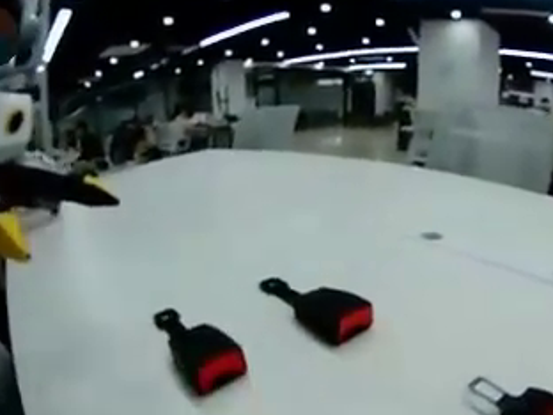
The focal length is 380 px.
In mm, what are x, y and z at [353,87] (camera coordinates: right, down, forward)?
(1211, -2063, 6022)

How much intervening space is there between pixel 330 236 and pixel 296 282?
164 millimetres

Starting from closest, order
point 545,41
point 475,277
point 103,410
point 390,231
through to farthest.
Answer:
point 103,410
point 475,277
point 390,231
point 545,41

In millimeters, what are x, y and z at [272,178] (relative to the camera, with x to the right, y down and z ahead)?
(-14, -86, 1090)

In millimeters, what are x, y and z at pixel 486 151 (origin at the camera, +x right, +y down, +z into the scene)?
(776, -251, 1260)

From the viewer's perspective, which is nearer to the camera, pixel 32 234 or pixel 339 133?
pixel 32 234

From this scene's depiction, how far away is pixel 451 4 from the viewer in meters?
4.308

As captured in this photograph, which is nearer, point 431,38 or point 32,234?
point 32,234

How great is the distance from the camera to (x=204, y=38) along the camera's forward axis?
19.084ft

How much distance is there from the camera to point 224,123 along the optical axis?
5241 mm

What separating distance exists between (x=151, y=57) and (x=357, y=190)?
6.026 meters

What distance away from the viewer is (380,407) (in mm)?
244

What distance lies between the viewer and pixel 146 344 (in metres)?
0.349

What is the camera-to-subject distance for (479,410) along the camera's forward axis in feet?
0.731

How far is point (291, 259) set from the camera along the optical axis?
522 mm

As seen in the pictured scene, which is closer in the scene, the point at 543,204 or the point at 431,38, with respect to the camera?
the point at 543,204

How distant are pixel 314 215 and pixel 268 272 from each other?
0.250 meters

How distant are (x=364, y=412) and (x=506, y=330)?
7.49 inches

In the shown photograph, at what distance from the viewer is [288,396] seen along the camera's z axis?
266mm

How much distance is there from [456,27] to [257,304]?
5.628 meters

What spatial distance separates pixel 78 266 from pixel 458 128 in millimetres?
1374

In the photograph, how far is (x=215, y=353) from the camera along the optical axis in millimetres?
281

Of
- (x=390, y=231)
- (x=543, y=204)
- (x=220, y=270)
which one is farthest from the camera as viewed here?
(x=543, y=204)
